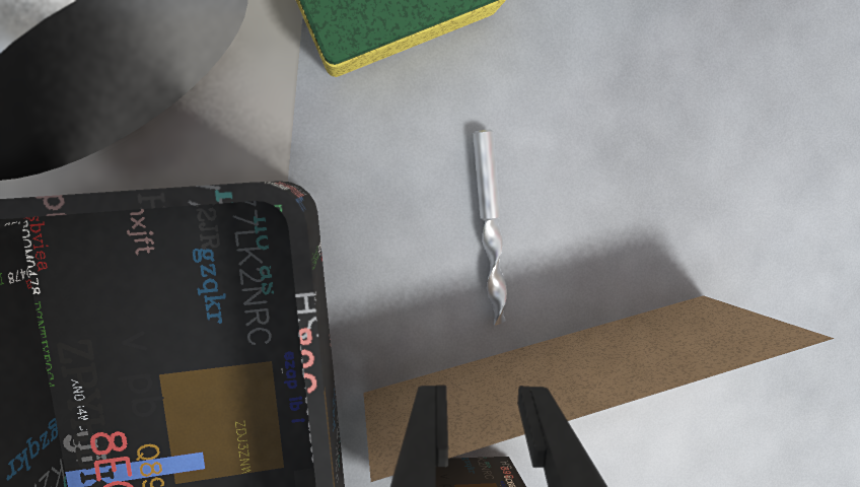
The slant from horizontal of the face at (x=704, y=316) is 90°.
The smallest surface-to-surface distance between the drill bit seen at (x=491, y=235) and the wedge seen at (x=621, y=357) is 1.3 centimeters.
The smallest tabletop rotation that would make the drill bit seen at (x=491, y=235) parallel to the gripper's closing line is 84°.
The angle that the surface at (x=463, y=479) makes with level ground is 90°.
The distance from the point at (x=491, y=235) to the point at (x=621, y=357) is 6.0 centimeters.
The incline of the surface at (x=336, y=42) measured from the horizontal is 0°.
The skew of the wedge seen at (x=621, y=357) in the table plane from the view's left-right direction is 13°.
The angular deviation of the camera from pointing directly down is 12°.
